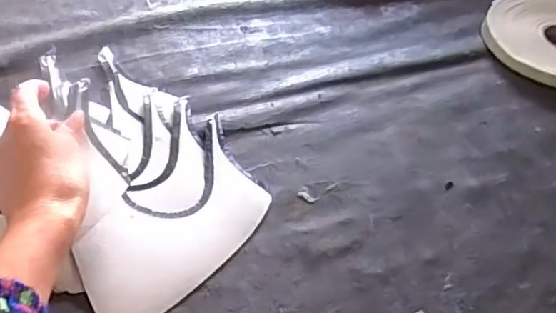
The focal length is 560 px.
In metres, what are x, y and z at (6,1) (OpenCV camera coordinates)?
(-0.307, -0.174, 0.581)

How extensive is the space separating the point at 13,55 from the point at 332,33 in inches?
14.08

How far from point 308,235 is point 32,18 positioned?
375 mm

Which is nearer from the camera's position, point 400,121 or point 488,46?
point 400,121

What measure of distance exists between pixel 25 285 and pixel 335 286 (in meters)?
0.240

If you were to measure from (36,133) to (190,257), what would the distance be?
0.487ft

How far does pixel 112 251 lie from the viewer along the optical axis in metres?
0.411

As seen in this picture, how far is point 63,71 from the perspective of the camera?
0.530 m

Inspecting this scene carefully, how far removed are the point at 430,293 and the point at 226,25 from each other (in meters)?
0.352

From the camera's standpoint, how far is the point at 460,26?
731 millimetres

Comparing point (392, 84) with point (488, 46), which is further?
point (488, 46)

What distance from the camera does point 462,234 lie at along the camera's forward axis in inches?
19.74

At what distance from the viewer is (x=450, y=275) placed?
1.538ft

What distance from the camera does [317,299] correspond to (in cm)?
43.3

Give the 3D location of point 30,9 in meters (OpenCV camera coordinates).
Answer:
(-0.276, -0.162, 0.578)

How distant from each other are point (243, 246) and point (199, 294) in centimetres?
5.4

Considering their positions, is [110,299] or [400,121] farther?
[400,121]

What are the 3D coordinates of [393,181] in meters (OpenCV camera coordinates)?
(0.101, 0.020, 0.520)

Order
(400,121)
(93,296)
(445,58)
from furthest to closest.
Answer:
(445,58) > (400,121) > (93,296)

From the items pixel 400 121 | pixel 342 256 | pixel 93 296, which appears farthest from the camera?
pixel 400 121

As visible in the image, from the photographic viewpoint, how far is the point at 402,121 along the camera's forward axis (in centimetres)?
57.8

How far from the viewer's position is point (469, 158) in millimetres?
557

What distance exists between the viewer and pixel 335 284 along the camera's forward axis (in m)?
0.446
